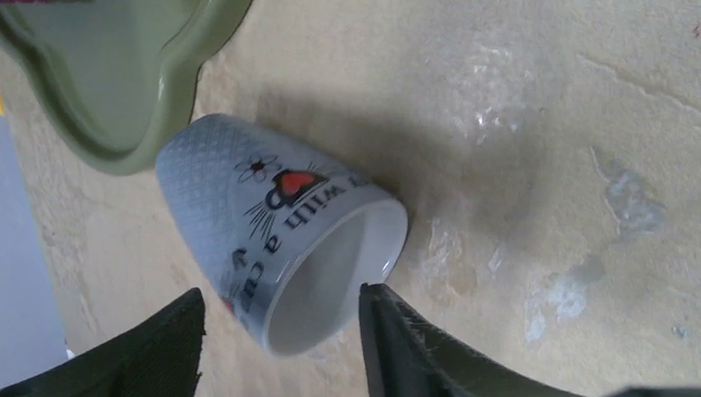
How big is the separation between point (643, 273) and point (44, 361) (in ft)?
1.944

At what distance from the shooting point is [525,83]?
148mm

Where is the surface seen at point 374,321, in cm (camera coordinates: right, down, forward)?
(0.6, 3.3, 12.9)

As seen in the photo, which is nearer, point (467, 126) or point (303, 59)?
point (467, 126)

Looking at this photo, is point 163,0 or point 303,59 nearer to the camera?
point 303,59

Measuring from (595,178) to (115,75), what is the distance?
0.246 meters

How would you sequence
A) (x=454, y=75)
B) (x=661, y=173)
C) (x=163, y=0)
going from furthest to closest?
(x=163, y=0) > (x=454, y=75) > (x=661, y=173)

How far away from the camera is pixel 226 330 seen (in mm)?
291

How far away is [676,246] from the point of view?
5.48 inches

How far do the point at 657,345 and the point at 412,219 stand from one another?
86mm

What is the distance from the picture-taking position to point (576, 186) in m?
0.149

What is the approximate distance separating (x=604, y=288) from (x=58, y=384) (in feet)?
0.490

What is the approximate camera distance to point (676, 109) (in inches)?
5.09

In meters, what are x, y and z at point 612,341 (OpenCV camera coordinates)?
(0.083, 0.046, 0.158)

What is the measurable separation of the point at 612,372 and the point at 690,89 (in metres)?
0.091

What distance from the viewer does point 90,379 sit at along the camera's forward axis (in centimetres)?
7.5

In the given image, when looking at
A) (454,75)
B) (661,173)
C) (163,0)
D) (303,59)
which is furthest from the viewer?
(163,0)

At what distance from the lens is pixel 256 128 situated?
0.184m

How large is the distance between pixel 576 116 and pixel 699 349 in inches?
2.98

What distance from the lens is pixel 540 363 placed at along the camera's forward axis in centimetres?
17.5

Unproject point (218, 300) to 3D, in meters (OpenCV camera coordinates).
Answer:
(-0.081, 0.062, 0.287)

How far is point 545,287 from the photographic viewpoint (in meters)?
0.165

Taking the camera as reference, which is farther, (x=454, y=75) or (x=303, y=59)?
(x=303, y=59)
